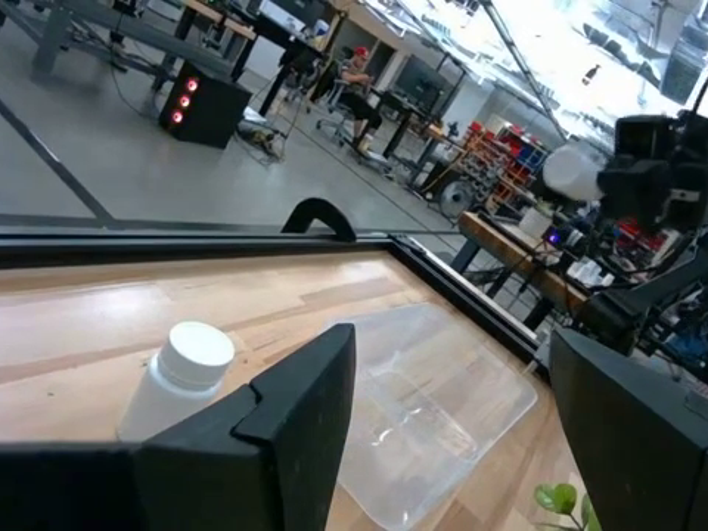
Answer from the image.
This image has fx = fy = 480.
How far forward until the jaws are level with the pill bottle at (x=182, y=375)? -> Approx. 4.6 inches.
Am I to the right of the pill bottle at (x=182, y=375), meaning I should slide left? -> Yes.
